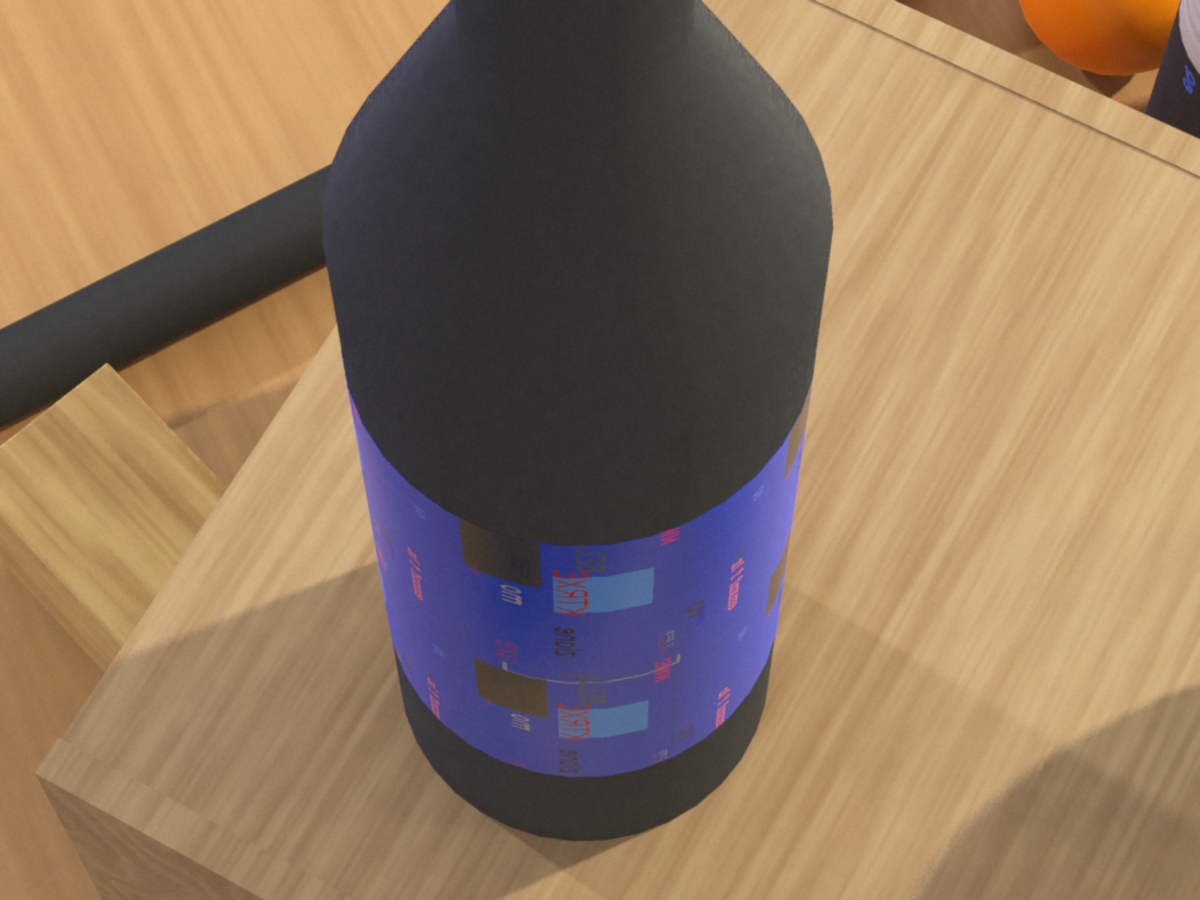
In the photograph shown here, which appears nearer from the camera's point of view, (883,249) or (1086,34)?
(883,249)

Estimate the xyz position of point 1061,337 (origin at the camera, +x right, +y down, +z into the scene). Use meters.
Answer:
(0.100, -0.024, 0.642)

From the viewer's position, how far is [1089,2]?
2.827ft

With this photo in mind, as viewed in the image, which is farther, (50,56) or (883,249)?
(50,56)

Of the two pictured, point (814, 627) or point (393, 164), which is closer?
point (393, 164)

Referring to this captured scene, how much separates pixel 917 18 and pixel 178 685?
0.226 metres

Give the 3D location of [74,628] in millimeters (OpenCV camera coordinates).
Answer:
(-143, 49, 809)

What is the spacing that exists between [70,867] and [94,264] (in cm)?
18.4

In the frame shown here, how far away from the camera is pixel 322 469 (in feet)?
2.065

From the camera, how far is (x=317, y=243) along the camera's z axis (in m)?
0.858

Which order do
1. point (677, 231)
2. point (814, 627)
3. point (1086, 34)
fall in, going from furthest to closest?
point (1086, 34) → point (814, 627) → point (677, 231)

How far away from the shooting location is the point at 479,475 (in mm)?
442

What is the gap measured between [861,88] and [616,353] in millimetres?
269

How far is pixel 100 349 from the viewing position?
0.842 meters

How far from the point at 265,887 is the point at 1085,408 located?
20.0 cm

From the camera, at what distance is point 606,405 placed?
1.382ft

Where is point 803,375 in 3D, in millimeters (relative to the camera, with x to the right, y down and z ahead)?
(31, -11, 455)

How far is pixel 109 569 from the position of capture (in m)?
0.769

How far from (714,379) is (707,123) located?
0.137 ft

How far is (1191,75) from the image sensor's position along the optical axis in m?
0.791

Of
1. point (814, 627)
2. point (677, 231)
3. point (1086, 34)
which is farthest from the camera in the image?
point (1086, 34)

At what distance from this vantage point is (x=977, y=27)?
2.992ft

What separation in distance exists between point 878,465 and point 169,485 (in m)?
0.227
